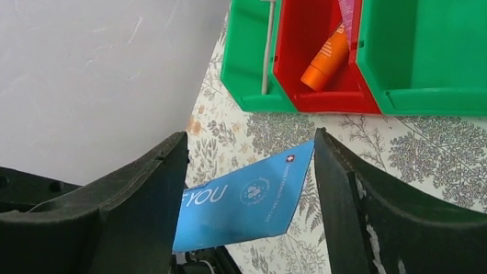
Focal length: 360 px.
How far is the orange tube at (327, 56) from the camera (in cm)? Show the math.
Real span ≈ 2.8 cm
Edges: (320, 51), (339, 66)
Span in the image = sqrt((339 - 320)^2 + (66 - 51)^2) = 24 px
Depth = focal length * real span / span in the image = 360 * 2.8 / 24 = 42.0 cm
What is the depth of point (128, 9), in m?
0.672
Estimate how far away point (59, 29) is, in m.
0.627
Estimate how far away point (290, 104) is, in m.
0.448
